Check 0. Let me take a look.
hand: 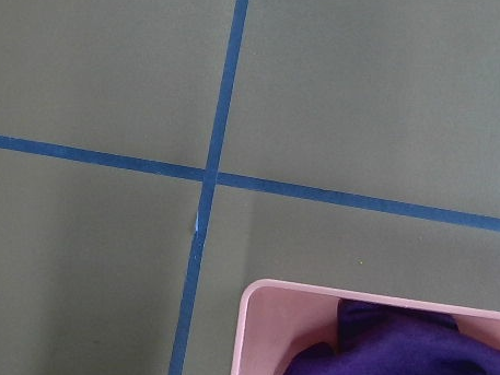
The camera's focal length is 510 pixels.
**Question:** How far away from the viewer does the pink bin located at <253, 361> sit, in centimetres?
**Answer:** 38.7

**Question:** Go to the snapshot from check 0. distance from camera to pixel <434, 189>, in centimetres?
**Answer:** 41.5

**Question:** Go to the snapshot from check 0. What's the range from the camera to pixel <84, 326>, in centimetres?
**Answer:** 38.9

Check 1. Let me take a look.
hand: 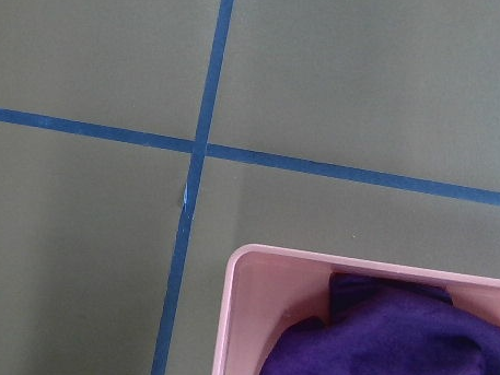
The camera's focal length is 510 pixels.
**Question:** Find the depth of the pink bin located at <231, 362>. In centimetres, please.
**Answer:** 37.5

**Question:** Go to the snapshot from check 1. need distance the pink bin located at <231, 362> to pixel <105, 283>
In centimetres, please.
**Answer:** 11.1

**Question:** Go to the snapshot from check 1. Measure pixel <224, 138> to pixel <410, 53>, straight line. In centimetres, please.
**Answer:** 16.6

